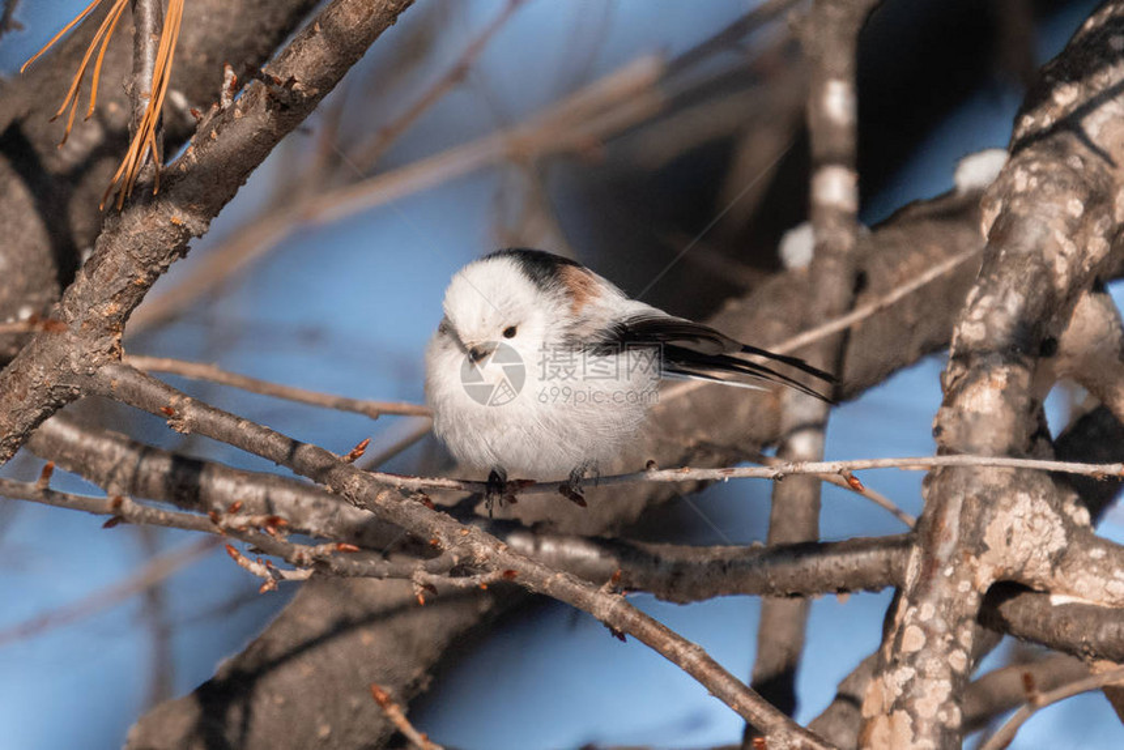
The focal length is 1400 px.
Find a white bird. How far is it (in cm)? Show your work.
Location: (563, 367)
Opposite edges: (426, 371), (830, 375)
Size in the image = sqrt((830 - 426)**2 + (375 - 371)**2) = 404 px
Physical size ~ 9.8 cm
Depth = focal length * physical size / size in the image = 1400 * 9.8 / 404 = 34.0 cm
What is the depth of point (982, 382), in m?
0.348
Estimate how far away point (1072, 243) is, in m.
0.367
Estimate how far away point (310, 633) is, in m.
0.416
